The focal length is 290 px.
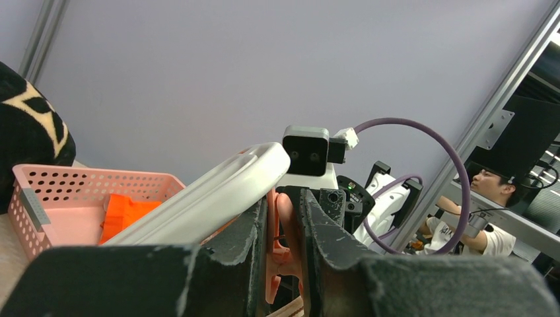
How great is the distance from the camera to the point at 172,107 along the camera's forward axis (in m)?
0.72

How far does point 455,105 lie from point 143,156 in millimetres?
797

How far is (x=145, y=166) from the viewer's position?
751mm

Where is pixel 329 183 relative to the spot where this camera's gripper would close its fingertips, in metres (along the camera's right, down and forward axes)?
(0.041, 0.004, 0.117)

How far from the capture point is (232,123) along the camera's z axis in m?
0.72

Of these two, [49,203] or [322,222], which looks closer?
[322,222]

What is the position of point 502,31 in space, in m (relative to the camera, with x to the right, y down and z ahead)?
(0.502, -0.293, 0.650)

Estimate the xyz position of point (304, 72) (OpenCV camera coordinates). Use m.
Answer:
(0.049, -0.208, 0.689)

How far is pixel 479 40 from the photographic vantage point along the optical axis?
2.151 ft

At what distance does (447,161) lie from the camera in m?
0.71

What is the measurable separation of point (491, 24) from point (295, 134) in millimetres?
674

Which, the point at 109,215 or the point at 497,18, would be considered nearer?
the point at 109,215

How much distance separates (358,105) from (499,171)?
1.323 feet

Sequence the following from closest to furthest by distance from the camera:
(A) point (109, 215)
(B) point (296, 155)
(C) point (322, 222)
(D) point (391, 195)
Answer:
(C) point (322, 222)
(B) point (296, 155)
(D) point (391, 195)
(A) point (109, 215)

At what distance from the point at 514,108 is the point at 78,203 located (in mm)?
1003

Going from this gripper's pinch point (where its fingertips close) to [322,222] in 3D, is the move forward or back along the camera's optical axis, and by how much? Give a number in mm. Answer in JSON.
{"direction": "back", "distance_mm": 51}

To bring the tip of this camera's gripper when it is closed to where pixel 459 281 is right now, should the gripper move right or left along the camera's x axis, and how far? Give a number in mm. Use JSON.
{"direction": "right", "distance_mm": 19}

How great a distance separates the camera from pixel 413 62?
673 mm

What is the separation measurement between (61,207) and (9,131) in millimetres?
160

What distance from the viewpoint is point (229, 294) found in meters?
0.06

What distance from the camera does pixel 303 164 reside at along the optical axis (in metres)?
0.27

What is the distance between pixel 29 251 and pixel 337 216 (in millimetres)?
425

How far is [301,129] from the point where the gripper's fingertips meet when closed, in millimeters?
121

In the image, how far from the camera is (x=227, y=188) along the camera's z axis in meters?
0.11

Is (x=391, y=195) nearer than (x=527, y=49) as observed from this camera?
Yes

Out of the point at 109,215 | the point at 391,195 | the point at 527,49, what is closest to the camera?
the point at 391,195

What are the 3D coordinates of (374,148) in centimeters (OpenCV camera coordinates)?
(22.4, -2.6, 71.3)
